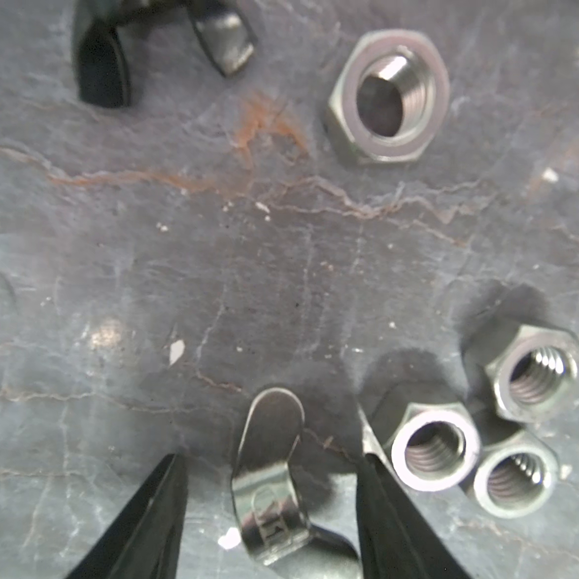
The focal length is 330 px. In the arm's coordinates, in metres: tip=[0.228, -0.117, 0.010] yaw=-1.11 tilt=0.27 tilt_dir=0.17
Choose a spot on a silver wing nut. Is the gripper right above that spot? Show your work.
Silver wing nut: at (274, 486)
Where the gripper would land: (265, 474)
Gap right in the picture ≈ 0.002 m
Gap up in the picture ≈ -0.001 m
Picture right, in the arm's axes = (cos(yaw), sin(yaw)) = (cos(-1.11), sin(-1.11)) = (0.445, -0.896)
Picture up, in the arm's axes = (-sin(yaw), cos(yaw)) = (0.896, 0.445)
Move = gap right × picture right + gap up × picture up = 0.002 × (0.445, -0.896) + (-0.001) × (0.896, 0.445) = (0.000, -0.002) m
New position = tip + move = (0.228, -0.117) + (0.000, -0.002) = (0.228, -0.119) m
Length of the move = √(0.000² + (-0.002)²) = 0.002 m
Lined up (within 0.02 m)? 0.002 < 0.02, so yes
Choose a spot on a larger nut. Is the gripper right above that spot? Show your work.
Larger nut: at (387, 97)
Where the gripper would land: (265, 474)
Gap right in the picture ≈ 0.030 m
Gap up in the picture ≈ 0.094 m
Picture right, in the arm's axes = (cos(yaw), sin(yaw)) = (cos(-1.11), sin(-1.11)) = (0.445, -0.896)
Picture up, in the arm's axes = (-sin(yaw), cos(yaw)) = (0.896, 0.445)
Move = gap right × picture right + gap up × picture up = 0.030 × (0.445, -0.896) + 0.094 × (0.896, 0.445) = (0.098, 0.015) m
New position = tip + move = (0.228, -0.117) + (0.098, 0.015) = (0.326, -0.102) m
Length of the move = √(0.098² + 0.015²) = 0.099 m
Lined up (within 0.02 m)? 0.099 ≥ 0.02, so no
